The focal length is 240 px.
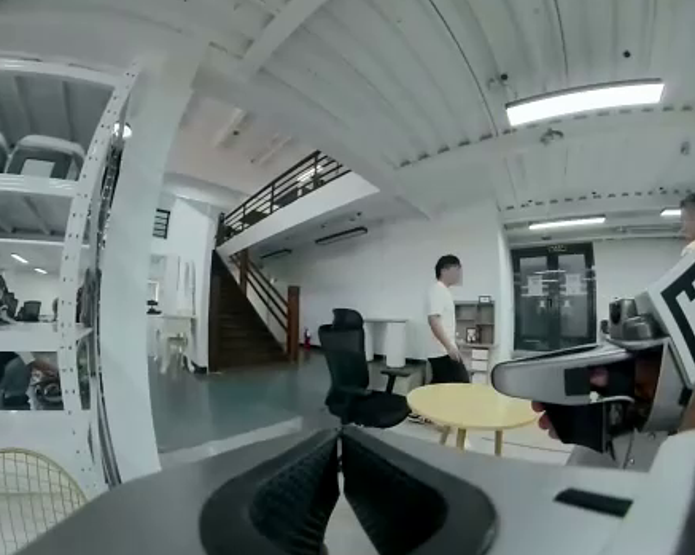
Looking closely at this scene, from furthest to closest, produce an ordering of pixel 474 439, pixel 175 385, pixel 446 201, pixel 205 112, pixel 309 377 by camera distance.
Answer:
pixel 205 112 → pixel 446 201 → pixel 309 377 → pixel 175 385 → pixel 474 439

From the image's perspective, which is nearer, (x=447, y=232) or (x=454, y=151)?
(x=454, y=151)

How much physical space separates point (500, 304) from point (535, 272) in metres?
2.73

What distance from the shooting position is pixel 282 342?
4.19 m

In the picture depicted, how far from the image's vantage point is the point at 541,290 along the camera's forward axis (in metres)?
4.54

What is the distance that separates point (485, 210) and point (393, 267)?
1.72m

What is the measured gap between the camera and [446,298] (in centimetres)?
210.1

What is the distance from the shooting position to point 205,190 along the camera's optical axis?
6.62 metres

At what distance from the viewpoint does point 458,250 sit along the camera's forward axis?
3.48 metres

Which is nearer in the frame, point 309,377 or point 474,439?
point 474,439

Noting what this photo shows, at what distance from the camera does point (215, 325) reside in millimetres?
2835

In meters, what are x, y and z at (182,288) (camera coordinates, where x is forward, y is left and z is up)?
(3.331, 2.611, -0.121)

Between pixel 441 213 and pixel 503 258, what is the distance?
1182 mm

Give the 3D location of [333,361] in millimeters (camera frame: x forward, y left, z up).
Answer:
(1651, 100, -605)

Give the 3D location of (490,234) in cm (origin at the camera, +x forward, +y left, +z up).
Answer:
(320.5, -204.1, 65.0)

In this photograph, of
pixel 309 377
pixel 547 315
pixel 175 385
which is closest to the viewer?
pixel 175 385

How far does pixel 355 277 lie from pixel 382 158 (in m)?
2.43

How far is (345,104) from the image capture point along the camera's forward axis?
1897mm

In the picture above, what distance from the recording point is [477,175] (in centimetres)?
284.7

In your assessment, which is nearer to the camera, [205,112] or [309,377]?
[309,377]

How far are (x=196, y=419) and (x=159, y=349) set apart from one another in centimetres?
194.6

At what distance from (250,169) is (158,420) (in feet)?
25.96

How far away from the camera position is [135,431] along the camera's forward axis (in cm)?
72.4
